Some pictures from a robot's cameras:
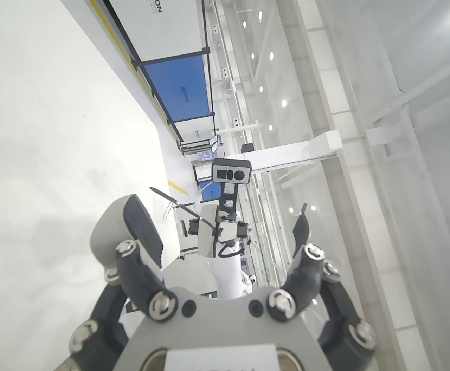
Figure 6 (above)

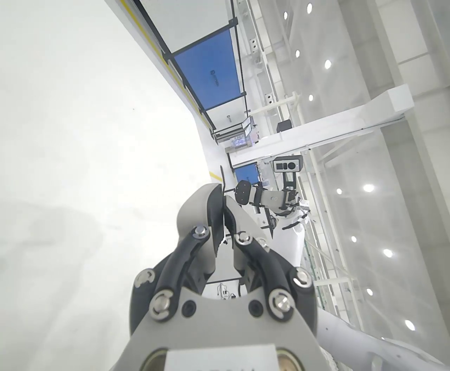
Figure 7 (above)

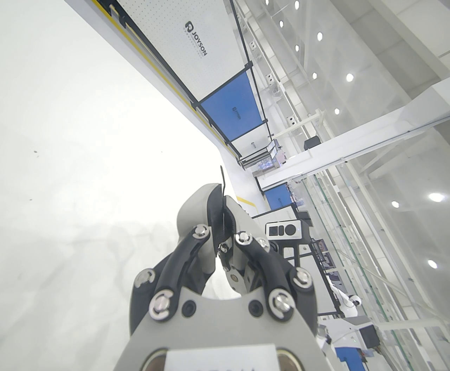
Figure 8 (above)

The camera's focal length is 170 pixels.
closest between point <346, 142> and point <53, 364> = Point <53, 364>
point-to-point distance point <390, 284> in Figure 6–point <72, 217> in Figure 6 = 3.5 metres
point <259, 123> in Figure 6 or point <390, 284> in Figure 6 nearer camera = Point <390, 284> in Figure 6
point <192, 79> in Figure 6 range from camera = 2.4 metres
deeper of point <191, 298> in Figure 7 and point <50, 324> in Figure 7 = Point <50, 324> in Figure 7
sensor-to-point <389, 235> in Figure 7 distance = 2.9 metres
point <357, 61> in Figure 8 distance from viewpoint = 2.8 metres
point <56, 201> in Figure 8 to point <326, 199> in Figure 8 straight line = 5.7 metres
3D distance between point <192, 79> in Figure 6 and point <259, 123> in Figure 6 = 3.4 metres
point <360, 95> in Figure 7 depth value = 2.7 metres
